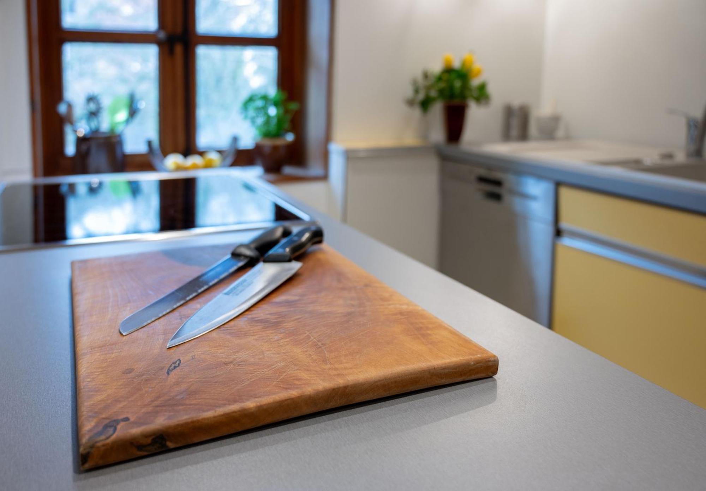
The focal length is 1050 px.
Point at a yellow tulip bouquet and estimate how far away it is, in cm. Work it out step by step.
Position in the image: (449, 85)
Edges: (406, 99), (482, 73)
Size in the image = √((482 − 406)² + (99 − 73)²) = 80 px
Real size ≈ 29.8 cm
Distance from the camera = focal length × real size ÷ size in the image = 1050 × 29.8 ÷ 80 = 391.1 cm
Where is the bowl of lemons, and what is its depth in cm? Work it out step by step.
Position in the image: (191, 159)
Edges: (149, 159), (234, 157)
Size in the image = √((234 − 149)² + (159 − 157)²) = 85 px
Real size ≈ 30.0 cm
Distance from the camera = focal length × real size ÷ size in the image = 1050 × 30.0 ÷ 85 = 370.6 cm
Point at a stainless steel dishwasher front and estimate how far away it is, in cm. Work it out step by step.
Position in the image: (499, 235)
Edges: (464, 163), (544, 325)
Size in the image = √((544 − 464)² + (325 − 163)²) = 181 px
Real size ≈ 63.8 cm
Distance from the camera = focal length × real size ÷ size in the image = 1050 × 63.8 ÷ 181 = 370.1 cm
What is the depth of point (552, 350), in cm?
202.1
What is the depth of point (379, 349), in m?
1.970
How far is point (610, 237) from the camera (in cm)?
324.6
